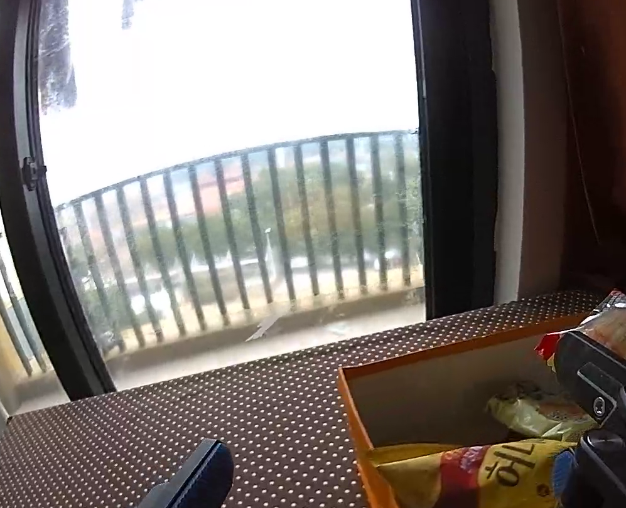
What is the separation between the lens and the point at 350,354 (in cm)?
47.0

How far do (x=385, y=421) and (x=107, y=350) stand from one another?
60.1 centimetres

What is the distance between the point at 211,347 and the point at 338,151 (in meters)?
0.422

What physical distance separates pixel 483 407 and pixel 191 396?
33.5cm

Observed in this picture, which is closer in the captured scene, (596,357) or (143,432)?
(596,357)

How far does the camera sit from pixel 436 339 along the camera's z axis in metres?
0.476

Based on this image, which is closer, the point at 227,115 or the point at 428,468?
the point at 428,468

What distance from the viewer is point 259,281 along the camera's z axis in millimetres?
692

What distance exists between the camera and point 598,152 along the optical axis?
44.4 centimetres

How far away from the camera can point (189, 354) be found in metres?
0.706

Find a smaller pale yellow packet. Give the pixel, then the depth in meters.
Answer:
(533,411), 0.253 meters

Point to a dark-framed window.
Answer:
(12,179)

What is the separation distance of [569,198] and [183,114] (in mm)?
636

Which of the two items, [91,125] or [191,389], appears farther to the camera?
[91,125]

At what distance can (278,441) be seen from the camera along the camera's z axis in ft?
1.131

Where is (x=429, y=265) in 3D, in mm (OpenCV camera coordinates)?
(212, 19, 692)

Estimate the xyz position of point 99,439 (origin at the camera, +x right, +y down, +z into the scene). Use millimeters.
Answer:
(-272, 201, 381)

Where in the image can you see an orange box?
(351, 398)

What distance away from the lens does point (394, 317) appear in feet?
2.436

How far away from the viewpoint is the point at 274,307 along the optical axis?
71.2 centimetres
